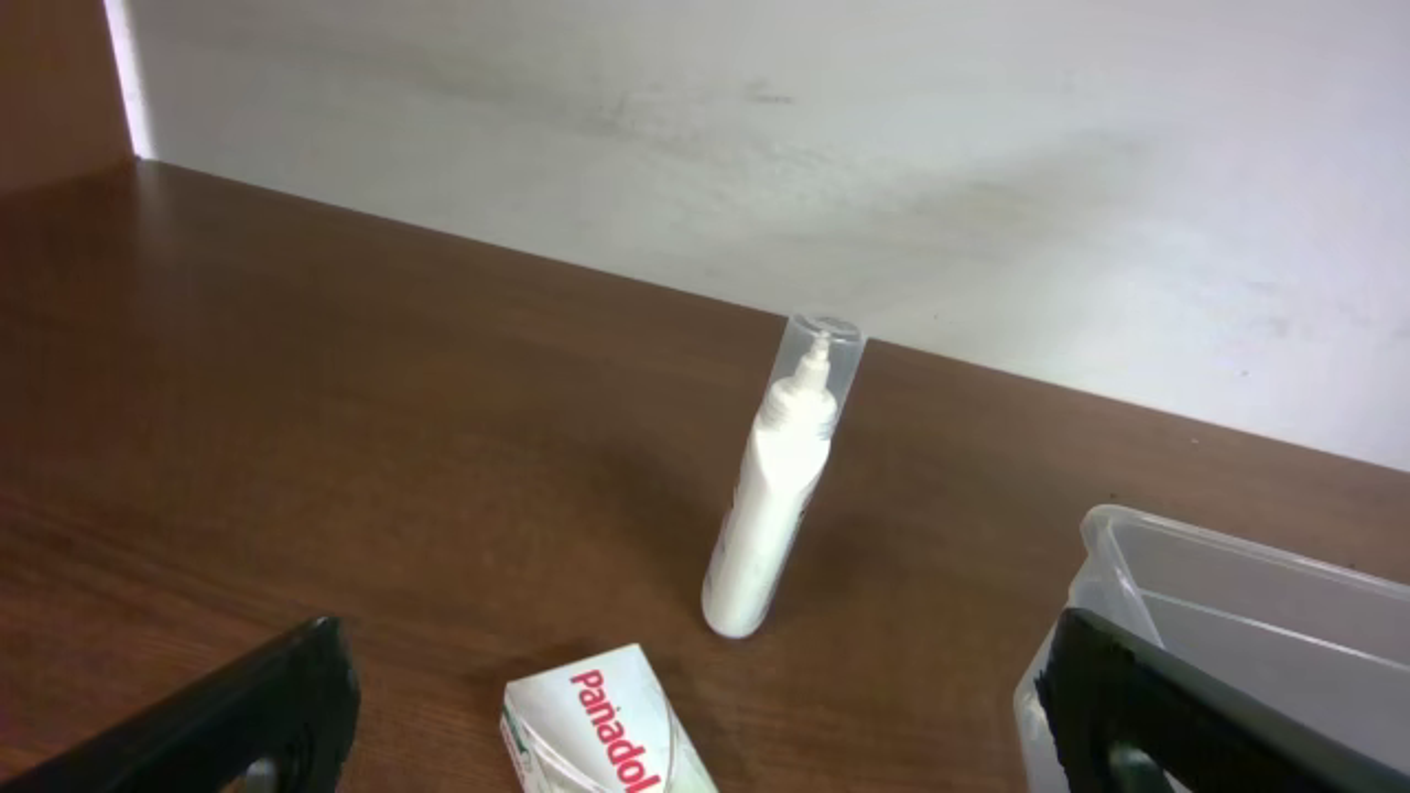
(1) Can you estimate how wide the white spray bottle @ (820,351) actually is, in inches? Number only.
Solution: 1.1
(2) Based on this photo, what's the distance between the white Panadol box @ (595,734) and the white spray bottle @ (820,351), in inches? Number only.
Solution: 5.8
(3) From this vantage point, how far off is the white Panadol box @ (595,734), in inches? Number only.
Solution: 9.0
